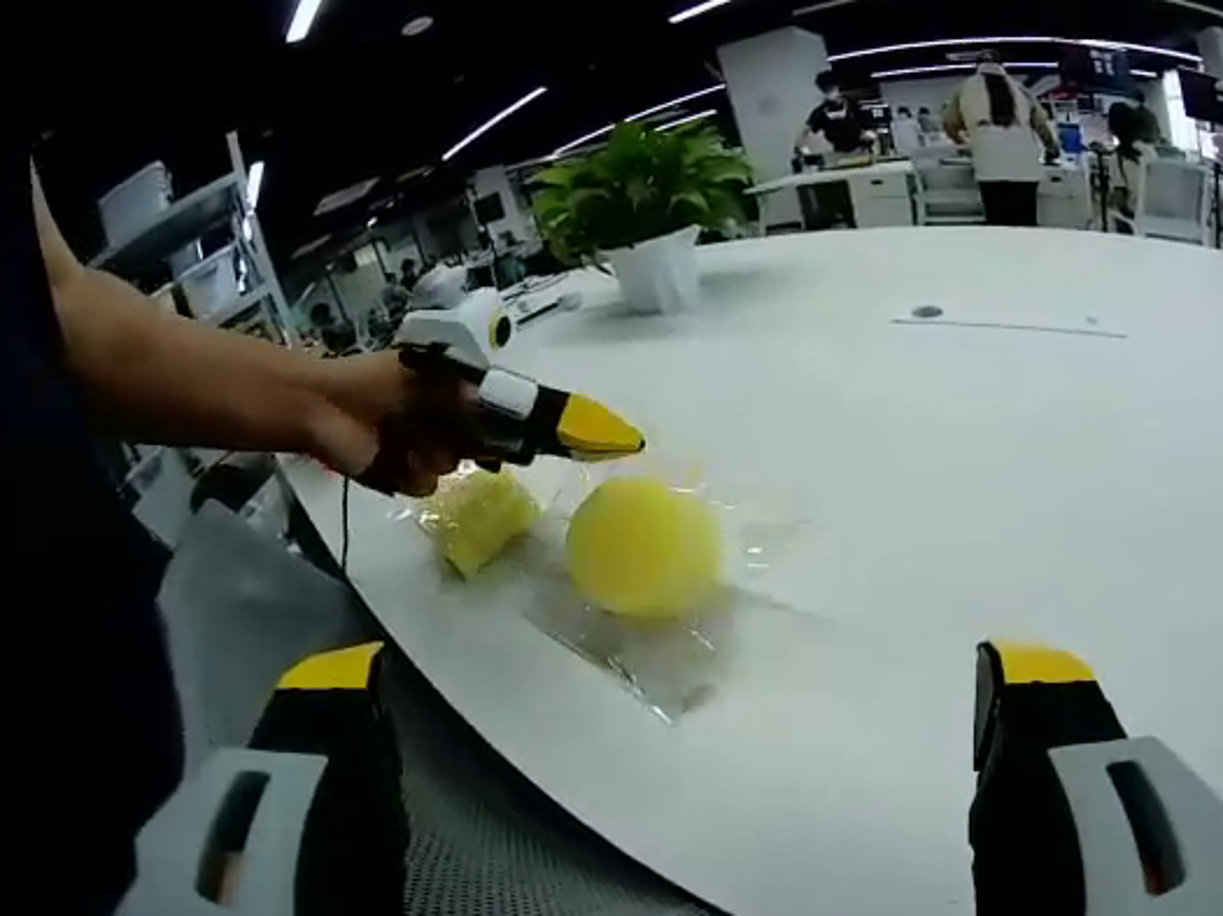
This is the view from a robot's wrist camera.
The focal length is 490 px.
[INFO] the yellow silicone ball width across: 8.7 centimeters
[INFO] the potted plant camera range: 70.9 centimeters
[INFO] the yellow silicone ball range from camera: 25.7 centimeters
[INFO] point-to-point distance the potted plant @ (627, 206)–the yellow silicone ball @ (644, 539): 61.9 centimeters
